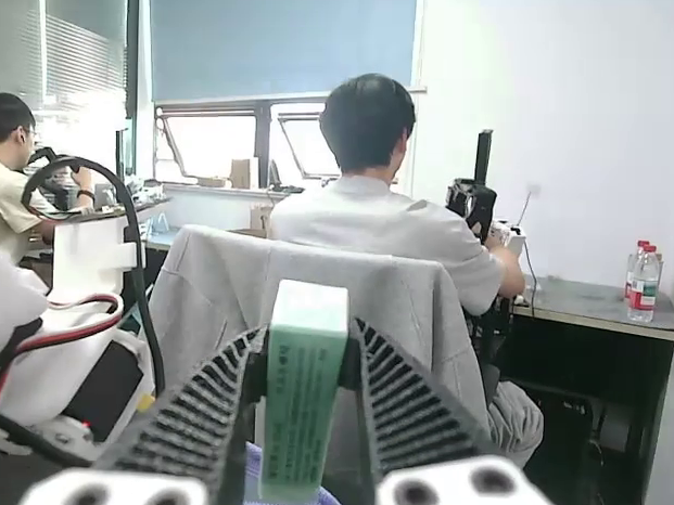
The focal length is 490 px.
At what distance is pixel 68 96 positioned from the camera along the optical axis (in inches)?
105.93

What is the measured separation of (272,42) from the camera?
2.427m

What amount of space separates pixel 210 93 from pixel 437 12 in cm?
131.2

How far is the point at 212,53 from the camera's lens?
2637mm

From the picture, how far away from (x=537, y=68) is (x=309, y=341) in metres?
1.949

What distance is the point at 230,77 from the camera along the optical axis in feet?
8.510

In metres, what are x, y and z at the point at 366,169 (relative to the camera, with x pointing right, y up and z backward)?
(0.055, 0.157, -0.929)

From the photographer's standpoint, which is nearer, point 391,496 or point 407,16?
point 391,496

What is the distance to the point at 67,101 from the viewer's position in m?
2.693

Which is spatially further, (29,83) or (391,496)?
(29,83)

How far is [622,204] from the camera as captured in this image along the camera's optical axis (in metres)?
1.670

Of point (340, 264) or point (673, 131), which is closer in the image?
point (340, 264)

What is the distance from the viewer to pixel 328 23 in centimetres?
225.4

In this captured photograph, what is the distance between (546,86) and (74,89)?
2.397 metres

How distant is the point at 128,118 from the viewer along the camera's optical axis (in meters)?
2.860

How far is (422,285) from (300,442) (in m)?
0.568

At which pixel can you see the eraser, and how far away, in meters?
[302, 389], 0.129 meters

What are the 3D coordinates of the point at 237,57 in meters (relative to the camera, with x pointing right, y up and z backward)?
(-0.519, 1.013, -2.553)
